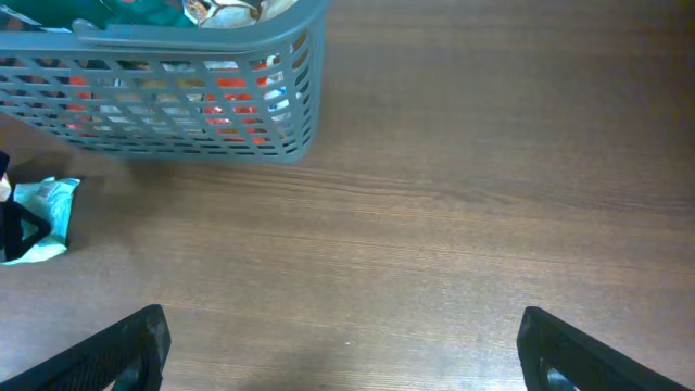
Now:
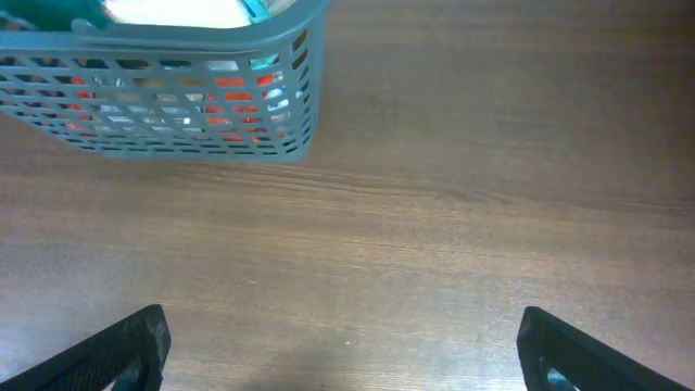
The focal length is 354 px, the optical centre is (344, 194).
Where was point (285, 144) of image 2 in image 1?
[285, 145]
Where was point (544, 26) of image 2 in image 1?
[544, 27]
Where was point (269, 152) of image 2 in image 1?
[270, 153]
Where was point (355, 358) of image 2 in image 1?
[355, 359]
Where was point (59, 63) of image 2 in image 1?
[59, 64]
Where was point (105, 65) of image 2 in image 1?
[106, 66]
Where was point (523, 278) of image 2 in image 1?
[523, 278]
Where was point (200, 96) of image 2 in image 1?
[200, 96]
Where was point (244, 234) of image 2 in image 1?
[244, 234]
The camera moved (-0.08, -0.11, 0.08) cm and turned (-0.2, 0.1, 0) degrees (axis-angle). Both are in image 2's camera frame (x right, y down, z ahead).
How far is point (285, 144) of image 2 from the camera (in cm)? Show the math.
Same point in image 1: (285, 145)
Lens distortion: small
Without the rotation = (285, 145) rotated by (0.2, -0.1, 0) degrees = (284, 144)
Disparity in x = 284 − 285 = -1 px, too small to triangulate
Estimated depth ≈ 44.7 cm
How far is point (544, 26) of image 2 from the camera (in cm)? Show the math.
Same point in image 1: (544, 27)
Lens distortion: small
Without the rotation = (544, 27) rotated by (0.2, -0.1, 0) degrees = (544, 26)
Disparity in x = 544 − 544 = 0 px, too small to triangulate
Estimated depth ≈ 59.0 cm
